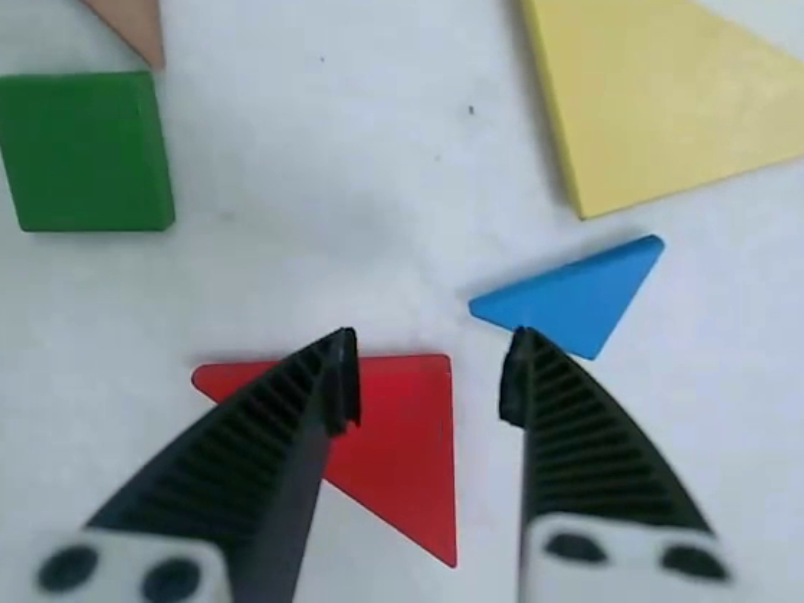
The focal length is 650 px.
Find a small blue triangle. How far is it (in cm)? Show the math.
Location: (568, 298)
Opposite edges: (562, 264), (595, 357)
Apparent size = √((595 − 562)² + (357 − 264)²) = 99 px
Actual size ≈ 2.5 cm
Depth = focal length × actual size ÷ apparent size = 650 × 2.5 ÷ 99 = 16.4 cm
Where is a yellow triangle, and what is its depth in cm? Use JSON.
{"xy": [646, 85], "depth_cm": 13.9}
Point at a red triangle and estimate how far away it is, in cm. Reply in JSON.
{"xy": [397, 438], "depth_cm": 17.4}
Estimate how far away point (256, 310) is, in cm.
16.9
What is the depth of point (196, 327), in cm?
17.1
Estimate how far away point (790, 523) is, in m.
0.190
